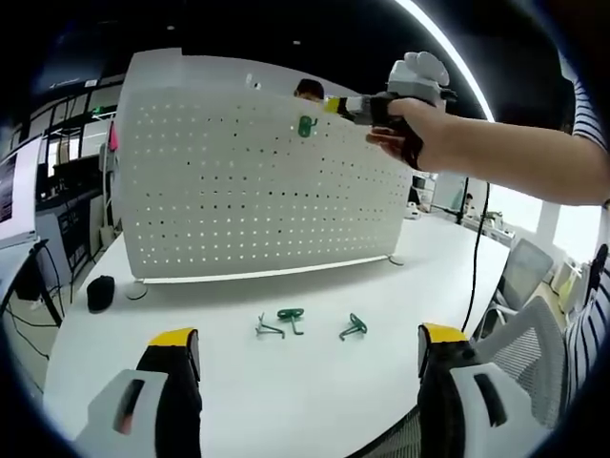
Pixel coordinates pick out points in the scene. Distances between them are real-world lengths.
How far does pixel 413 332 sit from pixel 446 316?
0.391 feet

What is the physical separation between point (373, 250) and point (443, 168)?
423 mm

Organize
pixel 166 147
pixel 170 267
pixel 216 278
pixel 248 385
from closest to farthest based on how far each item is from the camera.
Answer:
pixel 248 385 → pixel 166 147 → pixel 170 267 → pixel 216 278

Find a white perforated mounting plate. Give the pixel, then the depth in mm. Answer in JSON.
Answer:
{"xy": [238, 191], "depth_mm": 342}

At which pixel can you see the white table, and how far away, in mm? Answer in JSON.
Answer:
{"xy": [238, 382], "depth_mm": 188}

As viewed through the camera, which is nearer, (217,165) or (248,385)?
(248,385)

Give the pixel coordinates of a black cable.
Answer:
(475, 258)

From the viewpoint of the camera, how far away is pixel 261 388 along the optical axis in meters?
0.185

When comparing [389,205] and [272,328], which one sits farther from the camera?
[389,205]

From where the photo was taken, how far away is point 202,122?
0.875 ft

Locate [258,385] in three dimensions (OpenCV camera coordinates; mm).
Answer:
(-57, 181, 189)

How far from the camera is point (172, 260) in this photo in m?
0.324

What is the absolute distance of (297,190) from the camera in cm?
39.2

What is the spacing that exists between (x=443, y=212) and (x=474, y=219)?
1.241m

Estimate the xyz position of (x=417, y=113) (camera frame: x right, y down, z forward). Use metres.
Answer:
(0.118, -0.130, 0.161)

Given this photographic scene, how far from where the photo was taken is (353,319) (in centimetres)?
31.2

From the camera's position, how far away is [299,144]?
358 millimetres

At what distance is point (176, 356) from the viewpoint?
67mm

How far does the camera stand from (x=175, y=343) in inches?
2.98

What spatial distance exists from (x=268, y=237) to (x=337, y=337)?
0.760 ft
